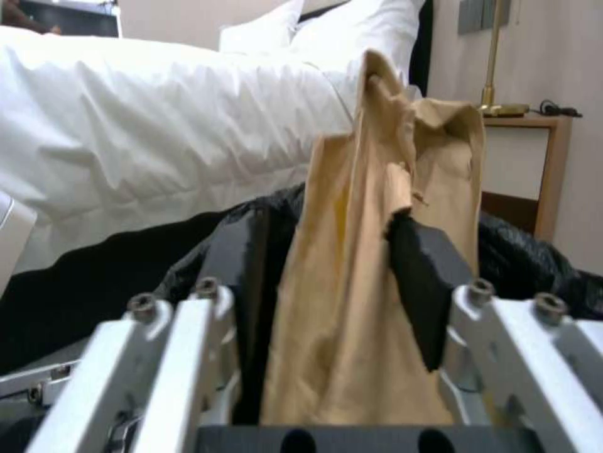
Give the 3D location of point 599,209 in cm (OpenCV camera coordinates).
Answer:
(97.0, -4.2, 99.3)

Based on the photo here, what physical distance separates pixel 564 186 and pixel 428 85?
578mm

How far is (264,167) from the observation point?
0.674m

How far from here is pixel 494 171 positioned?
0.899 meters

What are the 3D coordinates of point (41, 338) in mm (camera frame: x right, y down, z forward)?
(-409, 132, 476)

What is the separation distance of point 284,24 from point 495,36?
1030mm

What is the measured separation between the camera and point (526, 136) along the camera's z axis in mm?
836

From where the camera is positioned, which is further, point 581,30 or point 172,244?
point 581,30

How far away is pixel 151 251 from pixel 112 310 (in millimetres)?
100

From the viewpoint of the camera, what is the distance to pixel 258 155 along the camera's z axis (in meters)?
0.653

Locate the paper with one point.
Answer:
(371, 263)

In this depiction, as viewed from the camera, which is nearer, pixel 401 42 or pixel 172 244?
pixel 172 244

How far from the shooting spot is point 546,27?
104.3 cm

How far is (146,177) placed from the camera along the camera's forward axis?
0.500 metres

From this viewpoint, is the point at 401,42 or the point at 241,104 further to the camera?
the point at 401,42

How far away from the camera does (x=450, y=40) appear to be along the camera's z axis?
125.2 cm

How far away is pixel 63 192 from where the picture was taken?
42.1 cm

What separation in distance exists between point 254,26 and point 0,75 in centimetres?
162.9
